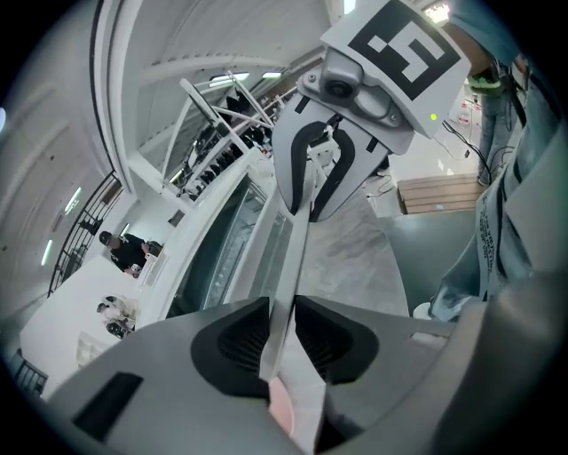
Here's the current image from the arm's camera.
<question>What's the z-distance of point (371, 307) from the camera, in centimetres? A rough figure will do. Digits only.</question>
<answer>20</answer>
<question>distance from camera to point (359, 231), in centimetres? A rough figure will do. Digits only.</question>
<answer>30</answer>
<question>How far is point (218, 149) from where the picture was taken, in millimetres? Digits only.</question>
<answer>1012</answer>
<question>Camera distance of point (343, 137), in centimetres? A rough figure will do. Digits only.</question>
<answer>9</answer>
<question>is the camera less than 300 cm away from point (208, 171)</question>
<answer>Yep.</answer>
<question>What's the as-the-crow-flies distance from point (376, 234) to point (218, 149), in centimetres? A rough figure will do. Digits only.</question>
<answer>129</answer>
